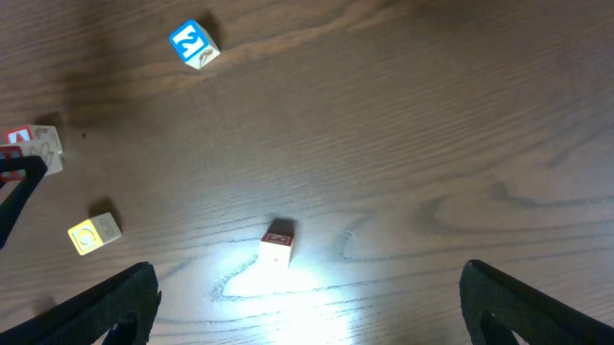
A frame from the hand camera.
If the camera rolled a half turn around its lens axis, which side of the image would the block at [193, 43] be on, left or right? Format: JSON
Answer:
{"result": "right"}
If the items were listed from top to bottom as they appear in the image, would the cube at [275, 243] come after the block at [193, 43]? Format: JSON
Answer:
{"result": "yes"}
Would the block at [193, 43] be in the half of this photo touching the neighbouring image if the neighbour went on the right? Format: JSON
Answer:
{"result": "no"}
